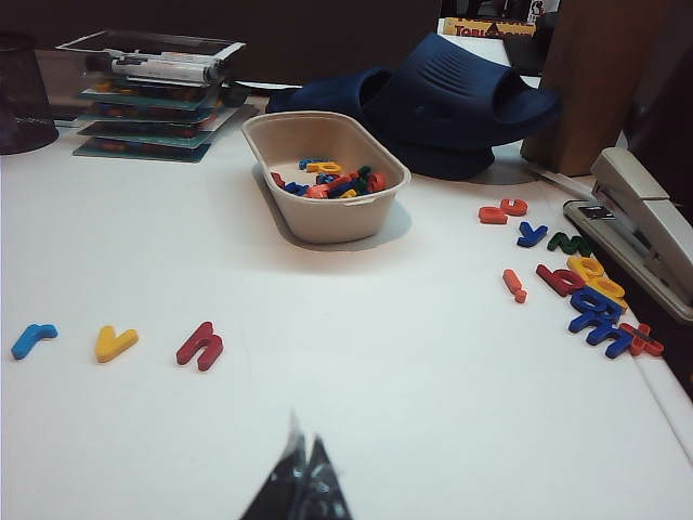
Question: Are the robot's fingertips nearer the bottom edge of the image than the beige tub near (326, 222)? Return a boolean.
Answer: True.

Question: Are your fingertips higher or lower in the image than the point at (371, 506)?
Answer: In the image, the fingertips appear higher than the point at (371, 506).

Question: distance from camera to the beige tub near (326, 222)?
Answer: Roughly 37 centimeters from the viewpoint.

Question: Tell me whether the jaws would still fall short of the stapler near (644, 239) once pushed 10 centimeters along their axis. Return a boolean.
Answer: True

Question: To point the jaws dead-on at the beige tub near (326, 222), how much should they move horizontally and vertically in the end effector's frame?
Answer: Shift 2 centimeters to the left and 9 centimeters down.

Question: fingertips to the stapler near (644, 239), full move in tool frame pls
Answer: The TCP reaches the stapler near (644, 239) after a tool-frame translation of 23 centimeters to the right, 10 centimeters down and 27 centimeters forward.

